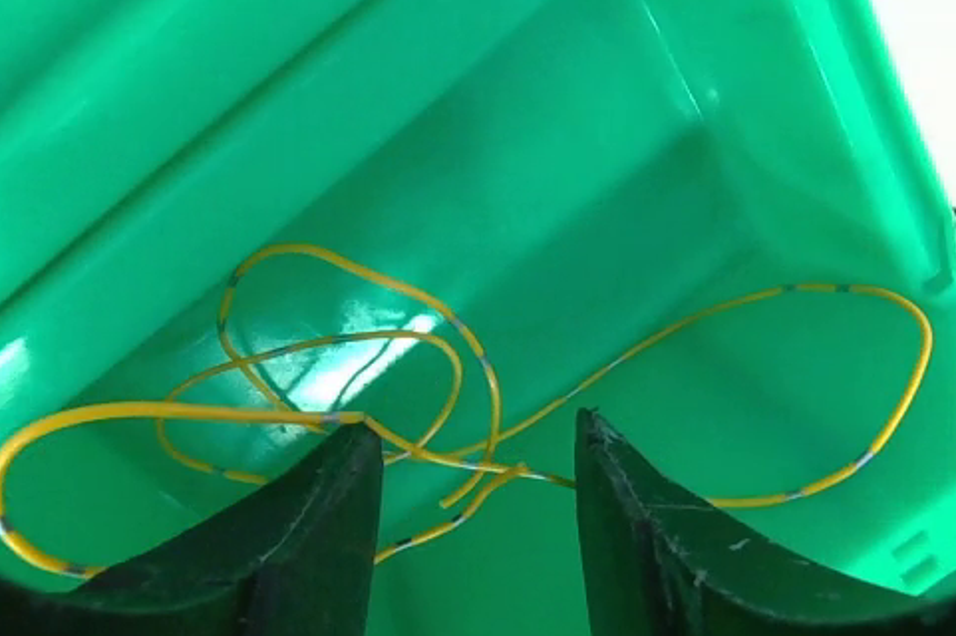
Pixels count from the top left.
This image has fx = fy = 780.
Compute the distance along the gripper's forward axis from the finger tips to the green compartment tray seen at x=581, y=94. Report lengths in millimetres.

I'd say 56 millimetres.

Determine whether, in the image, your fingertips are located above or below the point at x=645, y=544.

The fingertips appear above the point at x=645, y=544 in the image.

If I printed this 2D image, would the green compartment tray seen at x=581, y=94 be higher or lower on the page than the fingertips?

In the 2D image, the green compartment tray seen at x=581, y=94 appears higher than the fingertips.

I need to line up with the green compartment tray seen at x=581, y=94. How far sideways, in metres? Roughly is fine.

I'd say 0.02 metres to the right.

